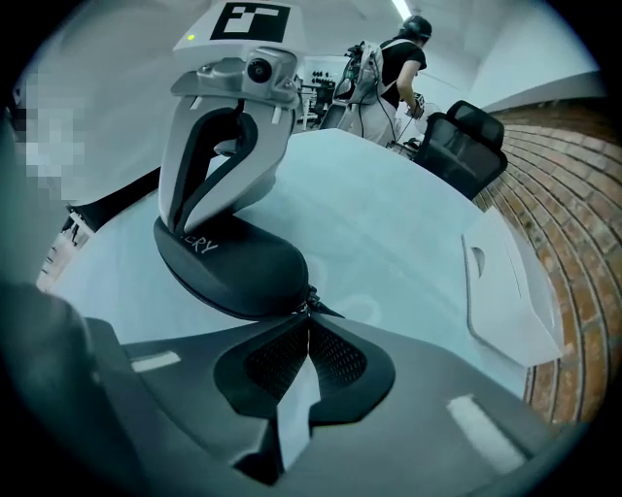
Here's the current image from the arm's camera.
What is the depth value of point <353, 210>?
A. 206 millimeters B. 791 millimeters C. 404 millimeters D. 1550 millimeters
A
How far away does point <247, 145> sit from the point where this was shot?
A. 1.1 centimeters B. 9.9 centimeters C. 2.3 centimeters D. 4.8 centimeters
B
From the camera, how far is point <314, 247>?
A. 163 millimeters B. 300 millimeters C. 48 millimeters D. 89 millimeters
A
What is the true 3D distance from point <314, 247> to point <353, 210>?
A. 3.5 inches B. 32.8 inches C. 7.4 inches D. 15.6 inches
A
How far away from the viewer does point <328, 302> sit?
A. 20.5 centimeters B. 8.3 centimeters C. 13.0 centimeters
C
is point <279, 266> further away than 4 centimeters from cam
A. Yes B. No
A
